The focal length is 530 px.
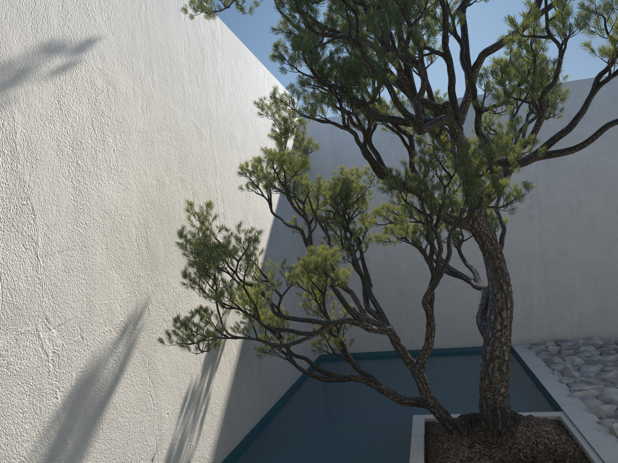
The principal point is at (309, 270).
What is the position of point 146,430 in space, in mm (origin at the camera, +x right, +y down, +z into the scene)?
(-753, 747, 2482)

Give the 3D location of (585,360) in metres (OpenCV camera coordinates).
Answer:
(2.47, 0.81, 4.78)

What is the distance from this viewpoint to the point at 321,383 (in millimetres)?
5177

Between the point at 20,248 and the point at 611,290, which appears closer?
the point at 20,248

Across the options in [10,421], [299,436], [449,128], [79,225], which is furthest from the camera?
[299,436]

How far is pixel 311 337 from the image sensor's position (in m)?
2.80

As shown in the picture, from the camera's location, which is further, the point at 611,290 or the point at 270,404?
the point at 611,290

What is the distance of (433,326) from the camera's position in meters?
3.08

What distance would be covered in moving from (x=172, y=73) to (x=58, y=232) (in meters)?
1.47

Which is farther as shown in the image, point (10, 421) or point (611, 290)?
point (611, 290)

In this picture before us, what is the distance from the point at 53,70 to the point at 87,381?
3.98 feet

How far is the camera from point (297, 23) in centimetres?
246

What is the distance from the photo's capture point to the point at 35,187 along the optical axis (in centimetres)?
190

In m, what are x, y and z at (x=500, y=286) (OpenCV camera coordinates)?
(1.11, 0.10, 3.08)

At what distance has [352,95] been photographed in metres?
2.47

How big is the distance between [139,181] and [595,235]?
4.90 m

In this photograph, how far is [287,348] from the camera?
11.1 feet

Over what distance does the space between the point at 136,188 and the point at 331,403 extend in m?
2.62

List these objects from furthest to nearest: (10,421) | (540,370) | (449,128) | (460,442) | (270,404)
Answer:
(540,370)
(270,404)
(460,442)
(449,128)
(10,421)

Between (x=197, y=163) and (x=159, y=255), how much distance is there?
0.82m

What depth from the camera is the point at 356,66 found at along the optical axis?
245 cm

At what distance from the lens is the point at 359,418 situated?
4.02 m

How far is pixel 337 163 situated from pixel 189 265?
13.2ft
